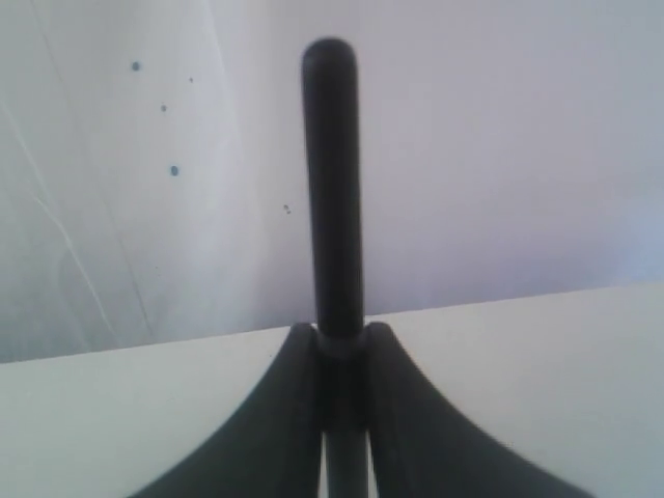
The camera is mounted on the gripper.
Input: How far off is the spot at 415,283 from whoever took this picture?
Output: 583 millimeters
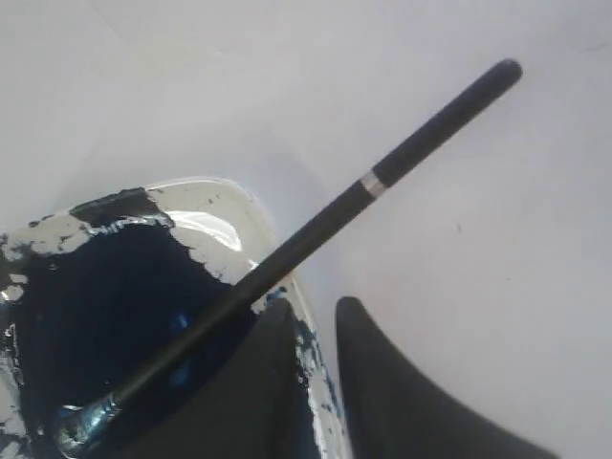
Input: How far off is the spot at 493,268 from whoever took this picture?
Output: 185 millimeters
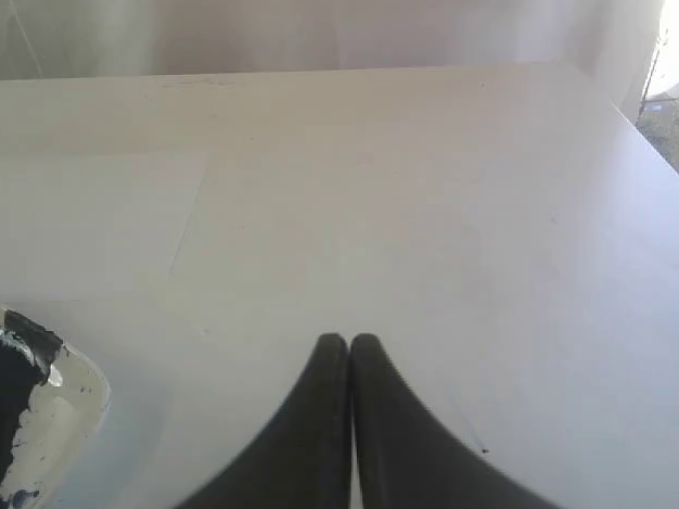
Input: How far off is the spot at 294,291 from whoever took this picture?
Output: 369 millimeters
